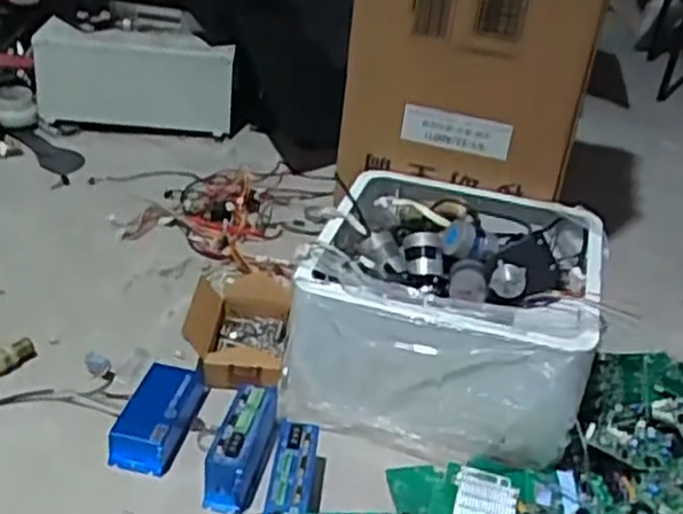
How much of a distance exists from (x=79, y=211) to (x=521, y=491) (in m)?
0.908

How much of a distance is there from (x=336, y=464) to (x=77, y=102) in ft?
3.009

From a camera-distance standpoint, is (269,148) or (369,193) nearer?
(369,193)

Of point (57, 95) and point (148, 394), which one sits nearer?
point (148, 394)

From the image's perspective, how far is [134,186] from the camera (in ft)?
4.803

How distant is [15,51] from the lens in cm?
166.2

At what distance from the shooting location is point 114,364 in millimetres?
1115

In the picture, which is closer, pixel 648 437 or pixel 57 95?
pixel 648 437

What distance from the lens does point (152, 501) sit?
3.147 ft

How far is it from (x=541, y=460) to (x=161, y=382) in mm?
506

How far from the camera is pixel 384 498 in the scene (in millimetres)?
1096

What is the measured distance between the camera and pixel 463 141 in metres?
1.248

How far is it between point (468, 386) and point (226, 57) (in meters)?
0.819

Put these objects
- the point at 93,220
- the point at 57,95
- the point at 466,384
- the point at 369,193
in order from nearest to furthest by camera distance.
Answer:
the point at 466,384
the point at 369,193
the point at 93,220
the point at 57,95

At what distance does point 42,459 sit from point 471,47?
788 mm

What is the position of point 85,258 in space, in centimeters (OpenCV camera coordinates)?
(-44.1, 0.3, 139.5)

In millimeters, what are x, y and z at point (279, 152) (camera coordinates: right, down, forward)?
(-122, -205, 1586)

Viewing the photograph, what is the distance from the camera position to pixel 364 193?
4.115 feet

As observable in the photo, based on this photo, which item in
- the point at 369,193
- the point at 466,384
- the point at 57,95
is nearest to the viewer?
the point at 466,384

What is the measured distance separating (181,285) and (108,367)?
0.212 meters

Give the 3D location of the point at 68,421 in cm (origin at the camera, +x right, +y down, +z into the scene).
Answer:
(-34.9, 21.0, 103.6)

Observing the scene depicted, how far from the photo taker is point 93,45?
152.6cm

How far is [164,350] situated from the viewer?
3.804 ft
